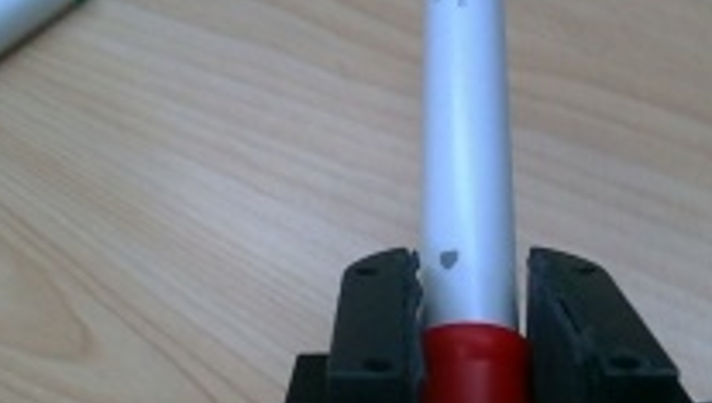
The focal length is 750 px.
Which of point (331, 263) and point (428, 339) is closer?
point (428, 339)

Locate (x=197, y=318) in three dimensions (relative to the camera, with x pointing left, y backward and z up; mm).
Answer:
(36, -171, -27)

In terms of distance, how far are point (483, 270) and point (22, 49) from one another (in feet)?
0.601

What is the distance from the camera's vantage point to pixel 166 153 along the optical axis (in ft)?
0.667

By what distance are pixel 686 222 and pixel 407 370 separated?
12.5 centimetres

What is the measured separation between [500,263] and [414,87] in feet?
0.361

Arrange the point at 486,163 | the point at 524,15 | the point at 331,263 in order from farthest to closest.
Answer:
the point at 524,15 → the point at 331,263 → the point at 486,163

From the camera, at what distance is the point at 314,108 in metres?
0.208

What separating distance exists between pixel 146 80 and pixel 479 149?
12.9cm

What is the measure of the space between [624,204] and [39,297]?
0.141 m

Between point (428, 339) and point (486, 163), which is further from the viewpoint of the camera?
point (486, 163)

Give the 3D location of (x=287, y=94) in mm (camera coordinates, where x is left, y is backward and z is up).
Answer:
(19, -212, 29)

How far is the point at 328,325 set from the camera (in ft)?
0.539

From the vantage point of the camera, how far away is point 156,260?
183mm

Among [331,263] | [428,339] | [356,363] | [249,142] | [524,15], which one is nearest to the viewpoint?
[356,363]

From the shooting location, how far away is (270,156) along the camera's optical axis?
199 millimetres

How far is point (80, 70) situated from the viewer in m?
0.226

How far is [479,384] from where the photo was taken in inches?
3.62

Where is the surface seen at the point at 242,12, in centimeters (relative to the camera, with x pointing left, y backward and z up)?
(3.4, -23.6, 5.7)

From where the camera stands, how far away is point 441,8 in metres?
0.154

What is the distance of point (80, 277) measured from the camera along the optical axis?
0.595 feet

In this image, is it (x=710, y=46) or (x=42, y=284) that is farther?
(x=710, y=46)

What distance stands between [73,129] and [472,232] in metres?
0.141
